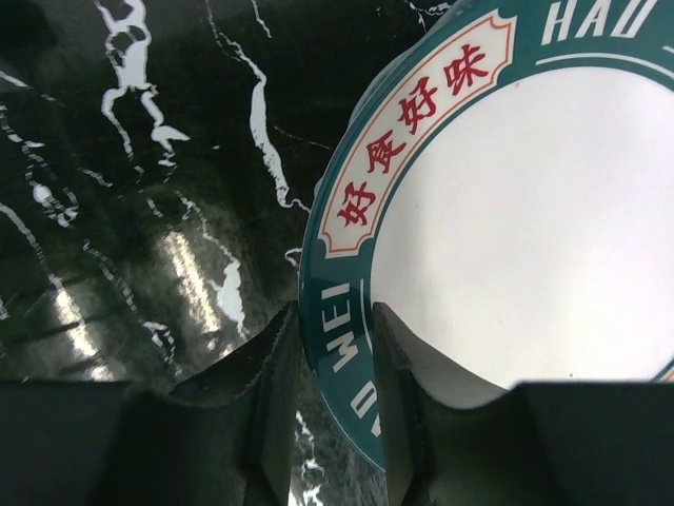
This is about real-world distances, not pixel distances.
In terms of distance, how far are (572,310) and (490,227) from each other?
0.176 ft

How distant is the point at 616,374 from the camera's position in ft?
0.569

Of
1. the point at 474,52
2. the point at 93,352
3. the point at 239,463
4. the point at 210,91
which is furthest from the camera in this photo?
the point at 93,352

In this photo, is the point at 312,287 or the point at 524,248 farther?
the point at 524,248

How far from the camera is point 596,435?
0.031m

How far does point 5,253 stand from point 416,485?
0.188m

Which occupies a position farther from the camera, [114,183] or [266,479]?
[114,183]

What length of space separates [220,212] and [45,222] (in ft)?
0.236

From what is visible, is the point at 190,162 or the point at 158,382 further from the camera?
the point at 158,382

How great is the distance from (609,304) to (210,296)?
167mm

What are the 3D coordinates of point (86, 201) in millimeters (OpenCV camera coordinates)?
(-103, -23, 166)

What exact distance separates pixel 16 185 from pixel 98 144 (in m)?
0.038

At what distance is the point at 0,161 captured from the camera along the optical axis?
16.0 centimetres

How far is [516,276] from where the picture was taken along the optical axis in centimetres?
16.2

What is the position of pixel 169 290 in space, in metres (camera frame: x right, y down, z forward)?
(-0.075, 0.014, 0.178)

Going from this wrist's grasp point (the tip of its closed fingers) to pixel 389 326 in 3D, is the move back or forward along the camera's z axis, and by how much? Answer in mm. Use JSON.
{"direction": "back", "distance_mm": 35}

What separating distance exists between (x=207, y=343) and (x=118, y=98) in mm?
107

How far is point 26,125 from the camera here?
0.157 m

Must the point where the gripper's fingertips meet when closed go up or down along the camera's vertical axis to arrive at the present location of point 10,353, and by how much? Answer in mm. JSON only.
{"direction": "down", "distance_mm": 24}

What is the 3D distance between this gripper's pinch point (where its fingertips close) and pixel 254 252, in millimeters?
48

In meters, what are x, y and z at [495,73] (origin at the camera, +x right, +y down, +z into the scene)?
(0.047, -0.056, 0.124)

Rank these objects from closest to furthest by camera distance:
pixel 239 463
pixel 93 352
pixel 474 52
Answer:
pixel 239 463 < pixel 474 52 < pixel 93 352

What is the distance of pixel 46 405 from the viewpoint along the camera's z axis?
0.108ft

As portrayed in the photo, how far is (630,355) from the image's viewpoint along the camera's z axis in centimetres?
17.2

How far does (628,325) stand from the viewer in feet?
0.556

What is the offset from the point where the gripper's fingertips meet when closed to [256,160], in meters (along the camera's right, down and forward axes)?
(-0.032, -0.058, 0.015)

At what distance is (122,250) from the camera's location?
0.172m
